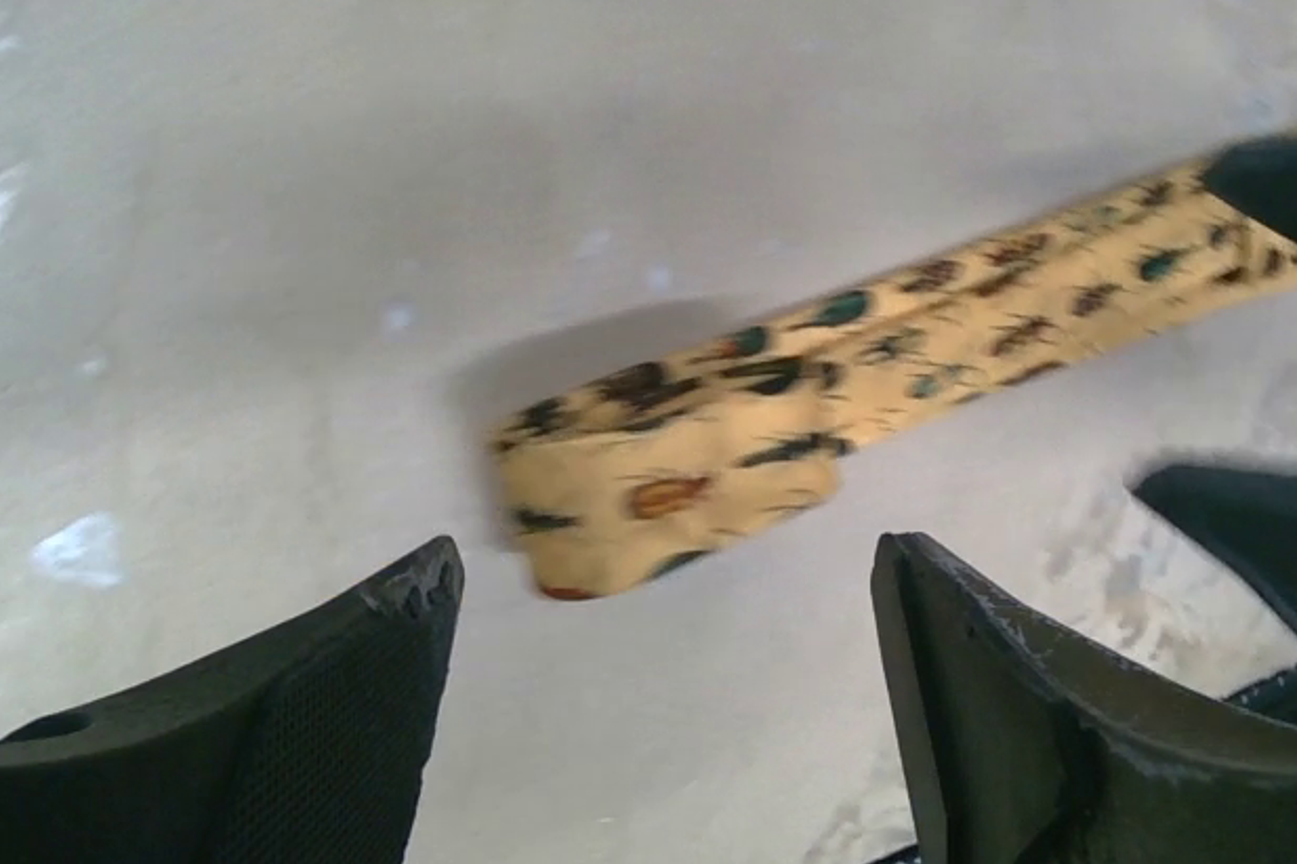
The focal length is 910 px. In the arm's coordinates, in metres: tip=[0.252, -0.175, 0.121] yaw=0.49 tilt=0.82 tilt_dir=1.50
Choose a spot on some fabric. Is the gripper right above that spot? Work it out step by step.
Fabric: pixel (654, 465)
Going straight down, the gripper lands at: (538, 460)
Offset right in the picture ~ 0.025 m
Offset up in the picture ~ -0.002 m
Picture right, in the arm's axes = (cos(yaw), sin(yaw)) = (cos(0.49), sin(0.49)) = (0.882, 0.471)
Picture up, in the arm's axes = (-sin(yaw), cos(yaw)) = (-0.471, 0.882)
Move = offset right * picture right + offset up * picture up = 0.025 * (0.882, 0.471) + (-0.002) * (-0.471, 0.882) = (0.023, 0.010) m
Target = tip + move = (0.252, -0.175) + (0.023, 0.010) = (0.275, -0.165) m
Length of the move = sqrt(0.023**2 + 0.010**2) = 0.025 m
Lined up (within 0.02 m)? 0.025 >= 0.02, so no
